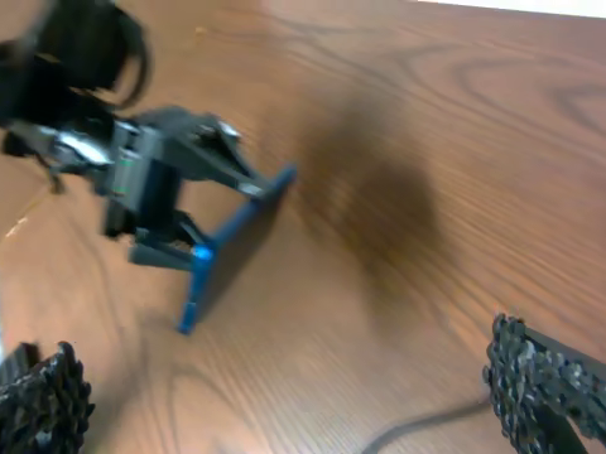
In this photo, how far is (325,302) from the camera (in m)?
0.401

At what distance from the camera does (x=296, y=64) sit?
63.1cm

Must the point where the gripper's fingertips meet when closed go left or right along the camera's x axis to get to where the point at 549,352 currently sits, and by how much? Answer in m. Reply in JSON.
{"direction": "right", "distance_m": 0.055}

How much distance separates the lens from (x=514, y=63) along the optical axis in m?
0.444

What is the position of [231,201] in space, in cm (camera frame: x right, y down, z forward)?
(-9.5, -3.4, 53.9)

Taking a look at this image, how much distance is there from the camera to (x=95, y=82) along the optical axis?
0.286 meters

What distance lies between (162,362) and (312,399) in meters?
0.191

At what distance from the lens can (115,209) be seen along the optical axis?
0.283m

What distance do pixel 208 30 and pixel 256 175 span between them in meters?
0.696

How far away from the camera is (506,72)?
1.454ft

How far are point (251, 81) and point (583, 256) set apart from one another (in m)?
0.523

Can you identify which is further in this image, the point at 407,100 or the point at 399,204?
the point at 407,100

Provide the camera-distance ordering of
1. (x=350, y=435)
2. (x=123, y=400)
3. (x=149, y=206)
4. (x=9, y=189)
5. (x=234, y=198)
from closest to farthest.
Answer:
(x=149, y=206) → (x=350, y=435) → (x=123, y=400) → (x=234, y=198) → (x=9, y=189)

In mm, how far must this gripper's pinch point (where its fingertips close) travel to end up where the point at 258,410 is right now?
313

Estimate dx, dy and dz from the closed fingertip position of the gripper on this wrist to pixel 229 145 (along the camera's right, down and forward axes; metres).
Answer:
(-0.045, -0.092, 0.192)

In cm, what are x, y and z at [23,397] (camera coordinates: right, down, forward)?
(-5.2, 3.2, 7.2)

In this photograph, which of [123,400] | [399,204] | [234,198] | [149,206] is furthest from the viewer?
[234,198]

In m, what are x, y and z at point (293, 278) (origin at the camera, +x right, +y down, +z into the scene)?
(-0.011, 0.054, 0.432)

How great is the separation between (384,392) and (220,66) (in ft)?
2.065

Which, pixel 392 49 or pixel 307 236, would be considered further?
pixel 392 49

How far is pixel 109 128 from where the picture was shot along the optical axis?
28.3 centimetres

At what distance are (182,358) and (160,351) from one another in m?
0.036

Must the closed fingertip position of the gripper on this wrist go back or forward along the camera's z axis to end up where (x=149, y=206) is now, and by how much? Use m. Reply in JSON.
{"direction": "forward", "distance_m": 0.204}

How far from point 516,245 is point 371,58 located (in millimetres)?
328

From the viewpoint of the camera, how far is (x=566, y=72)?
1.350 ft

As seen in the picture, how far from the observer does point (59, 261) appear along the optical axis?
2.154 ft

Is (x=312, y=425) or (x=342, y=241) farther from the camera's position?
(x=342, y=241)
